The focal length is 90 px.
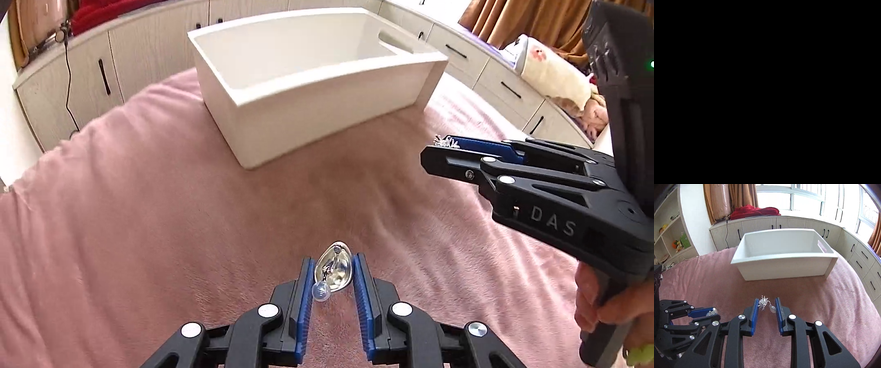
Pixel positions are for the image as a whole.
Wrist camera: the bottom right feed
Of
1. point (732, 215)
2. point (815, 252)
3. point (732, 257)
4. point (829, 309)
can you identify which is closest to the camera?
point (829, 309)

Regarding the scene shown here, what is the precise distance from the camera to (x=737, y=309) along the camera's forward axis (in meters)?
0.22

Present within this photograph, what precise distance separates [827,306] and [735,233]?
3.105 feet

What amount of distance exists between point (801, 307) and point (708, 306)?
11.12 inches

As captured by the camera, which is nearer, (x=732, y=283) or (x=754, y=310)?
(x=754, y=310)

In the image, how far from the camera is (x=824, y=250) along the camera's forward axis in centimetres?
24.8

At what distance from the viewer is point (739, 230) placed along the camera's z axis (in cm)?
76.9

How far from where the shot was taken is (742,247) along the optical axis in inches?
10.91

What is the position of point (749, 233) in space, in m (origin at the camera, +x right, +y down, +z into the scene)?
(-0.069, -0.176, 0.306)

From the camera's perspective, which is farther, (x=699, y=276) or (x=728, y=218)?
(x=728, y=218)

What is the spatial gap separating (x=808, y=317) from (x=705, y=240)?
0.94m

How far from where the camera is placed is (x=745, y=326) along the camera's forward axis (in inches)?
2.81

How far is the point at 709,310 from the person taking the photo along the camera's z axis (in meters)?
0.13

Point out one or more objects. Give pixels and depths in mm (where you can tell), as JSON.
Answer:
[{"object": "spiky silver earring", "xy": [762, 303]}, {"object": "white box", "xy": [781, 261], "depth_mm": 211}, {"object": "red blanket", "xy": [753, 211], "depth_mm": 690}]

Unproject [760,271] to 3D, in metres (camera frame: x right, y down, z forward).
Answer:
(-0.019, -0.019, 0.246)

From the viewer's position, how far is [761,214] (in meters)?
0.70

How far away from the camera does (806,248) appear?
34.5 centimetres

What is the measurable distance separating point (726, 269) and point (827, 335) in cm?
35.8
